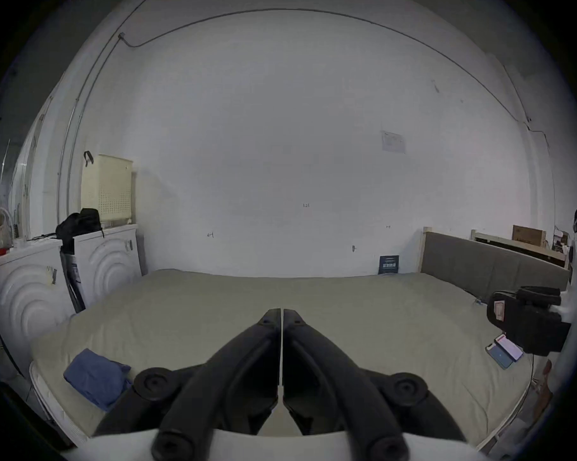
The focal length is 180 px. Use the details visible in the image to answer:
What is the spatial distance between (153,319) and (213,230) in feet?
2.313

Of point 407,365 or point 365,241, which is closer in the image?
point 407,365

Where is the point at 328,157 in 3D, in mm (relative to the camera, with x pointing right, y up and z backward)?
(261, 482, -1106)

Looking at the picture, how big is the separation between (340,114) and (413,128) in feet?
2.149

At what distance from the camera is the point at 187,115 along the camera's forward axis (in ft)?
3.354

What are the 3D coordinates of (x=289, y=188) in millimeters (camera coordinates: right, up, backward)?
(7, 268, -1121)

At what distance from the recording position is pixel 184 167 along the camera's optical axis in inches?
42.42

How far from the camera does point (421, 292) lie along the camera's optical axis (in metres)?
0.785

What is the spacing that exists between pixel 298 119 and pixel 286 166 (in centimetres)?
35.5

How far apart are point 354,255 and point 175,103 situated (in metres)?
1.794

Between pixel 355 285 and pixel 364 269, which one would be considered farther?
pixel 364 269

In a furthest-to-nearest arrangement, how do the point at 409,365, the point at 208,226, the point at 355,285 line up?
the point at 208,226 → the point at 355,285 → the point at 409,365

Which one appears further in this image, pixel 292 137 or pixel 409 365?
pixel 292 137

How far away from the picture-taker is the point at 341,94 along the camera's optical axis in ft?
3.438

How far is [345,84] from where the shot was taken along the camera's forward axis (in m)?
1.036

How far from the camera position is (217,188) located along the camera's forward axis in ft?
3.622

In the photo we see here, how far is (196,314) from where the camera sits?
625 mm

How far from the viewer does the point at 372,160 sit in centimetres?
111.5

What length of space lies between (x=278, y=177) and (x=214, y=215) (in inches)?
19.05

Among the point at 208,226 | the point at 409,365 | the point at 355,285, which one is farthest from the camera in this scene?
the point at 208,226

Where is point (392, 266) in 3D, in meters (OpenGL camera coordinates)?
(0.779, -0.262, -1.196)

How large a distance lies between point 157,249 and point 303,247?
1098 millimetres

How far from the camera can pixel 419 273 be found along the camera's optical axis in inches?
42.03
